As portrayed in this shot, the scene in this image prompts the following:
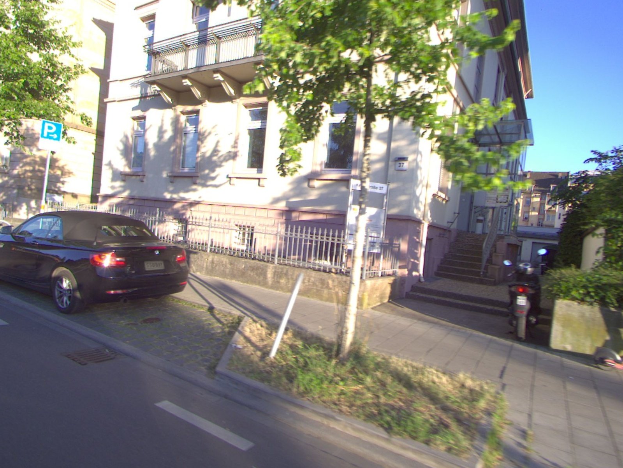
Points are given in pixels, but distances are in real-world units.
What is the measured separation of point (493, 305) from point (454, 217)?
5106mm

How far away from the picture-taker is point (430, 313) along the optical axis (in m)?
7.51

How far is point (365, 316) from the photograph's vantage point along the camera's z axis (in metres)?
6.73

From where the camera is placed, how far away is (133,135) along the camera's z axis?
14769 mm

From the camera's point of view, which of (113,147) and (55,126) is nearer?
(55,126)

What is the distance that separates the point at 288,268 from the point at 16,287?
4.85 m

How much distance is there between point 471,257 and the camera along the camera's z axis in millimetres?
11434

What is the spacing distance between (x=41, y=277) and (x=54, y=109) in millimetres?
6428

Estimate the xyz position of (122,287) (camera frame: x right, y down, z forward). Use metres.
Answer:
(-2.63, 0.71, 5.30)

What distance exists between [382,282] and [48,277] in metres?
5.75

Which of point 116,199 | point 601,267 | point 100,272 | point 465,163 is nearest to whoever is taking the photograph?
point 465,163

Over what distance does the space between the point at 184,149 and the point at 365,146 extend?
35.0 ft

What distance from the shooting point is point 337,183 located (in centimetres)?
983

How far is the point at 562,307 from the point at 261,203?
776 centimetres

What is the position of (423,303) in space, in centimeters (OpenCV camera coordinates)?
(245, 145, 836)

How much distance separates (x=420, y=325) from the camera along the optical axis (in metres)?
6.45

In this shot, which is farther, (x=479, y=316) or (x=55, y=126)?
(x=55, y=126)

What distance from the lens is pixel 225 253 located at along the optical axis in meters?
9.47

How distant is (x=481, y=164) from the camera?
106 inches

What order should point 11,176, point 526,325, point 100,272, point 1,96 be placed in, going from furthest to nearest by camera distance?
point 11,176
point 1,96
point 526,325
point 100,272

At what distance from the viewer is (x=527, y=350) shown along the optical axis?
5.55m

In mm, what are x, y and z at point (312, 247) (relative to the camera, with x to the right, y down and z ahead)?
(36, 349, 10222)

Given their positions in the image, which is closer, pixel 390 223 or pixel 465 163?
pixel 465 163
